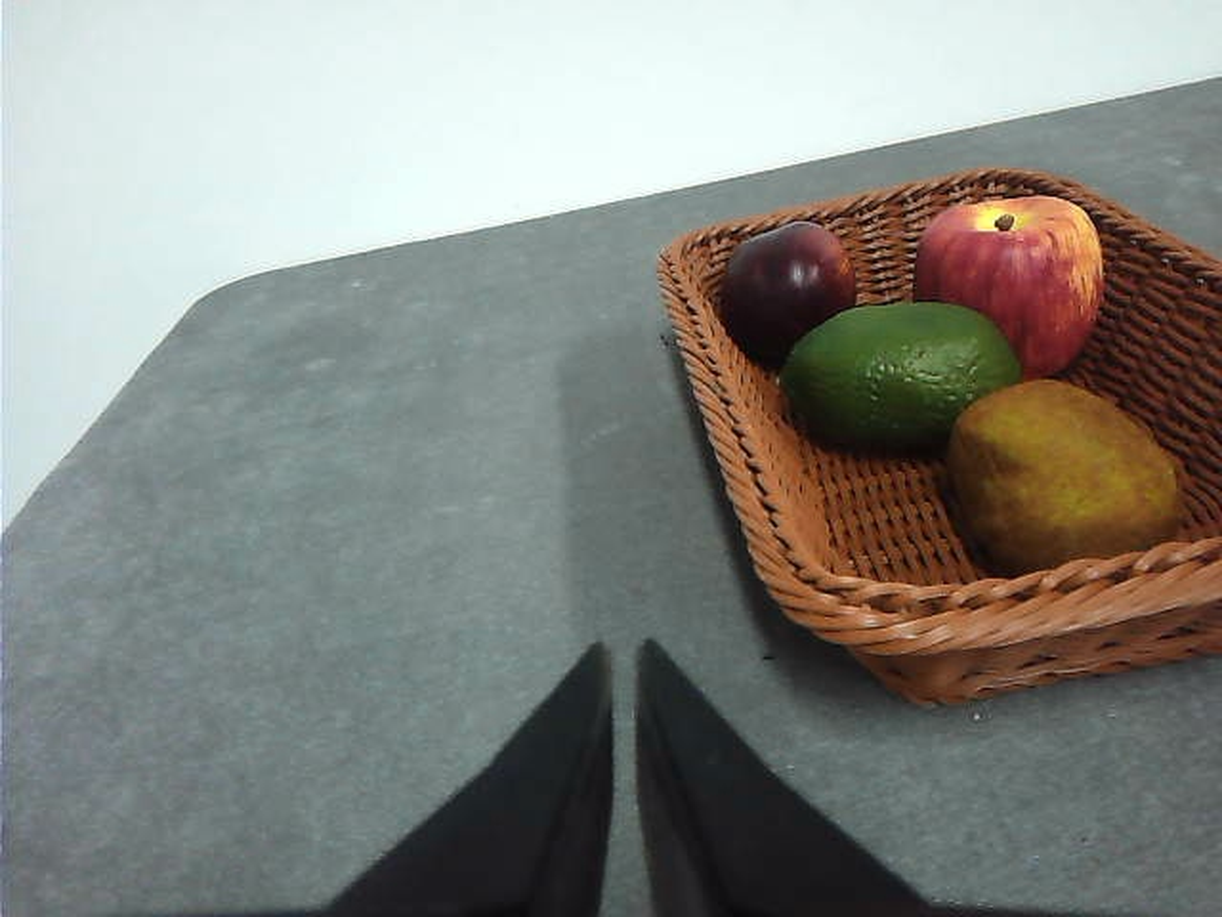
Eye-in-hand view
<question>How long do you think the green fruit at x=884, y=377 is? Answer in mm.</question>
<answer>approx. 85 mm</answer>
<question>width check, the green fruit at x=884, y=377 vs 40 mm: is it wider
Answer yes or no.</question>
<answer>yes</answer>
